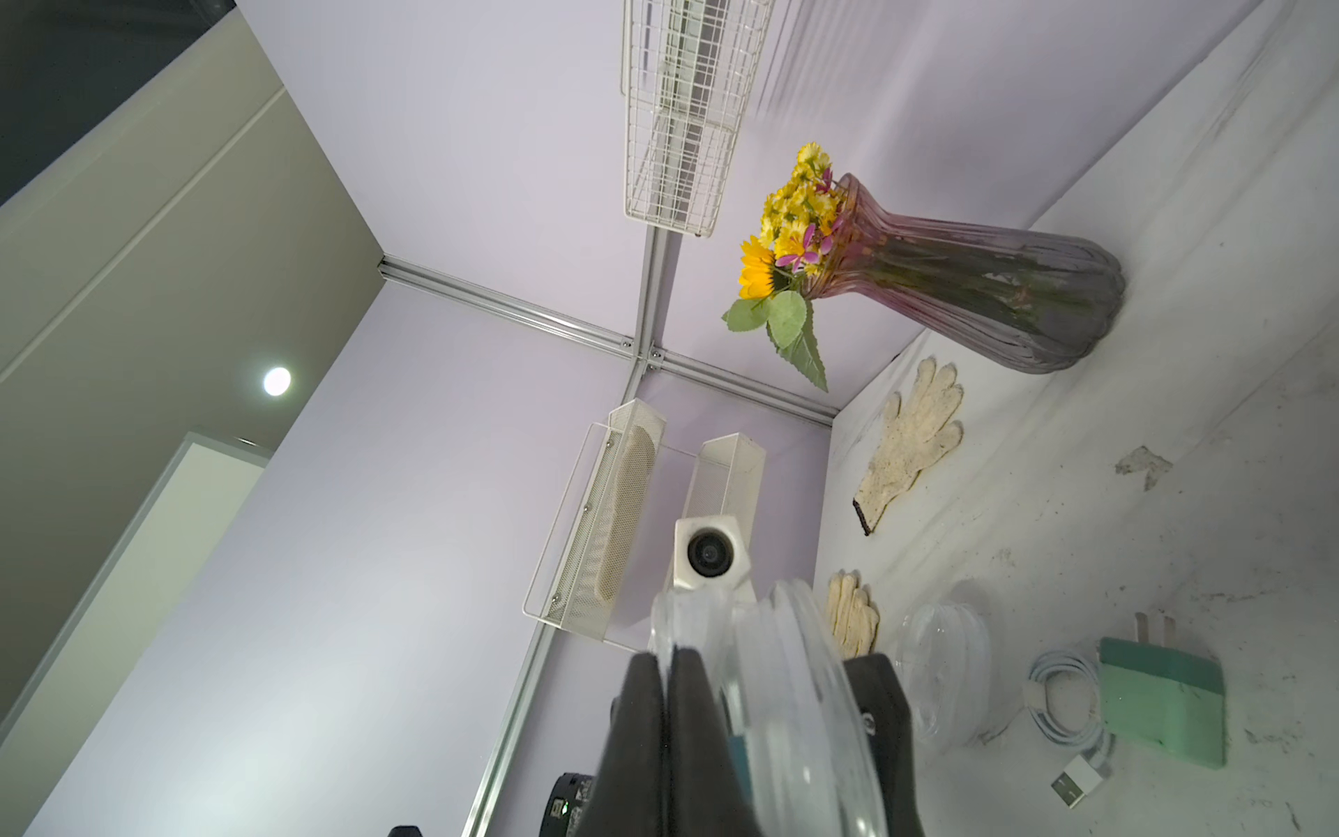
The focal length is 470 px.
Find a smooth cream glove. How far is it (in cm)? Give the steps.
Position in the image: (918, 440)
Edges: (853, 505), (956, 383)
Apparent size = √((956 − 853)² + (505 − 383)²) = 160 px
Real size ≈ 21.1 cm
Distance from the camera = focal length × real size / apparent size = 470 × 21.1 / 160 = 62.0 cm
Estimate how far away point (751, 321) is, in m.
0.414
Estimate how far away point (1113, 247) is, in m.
0.368
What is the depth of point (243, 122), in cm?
148.4
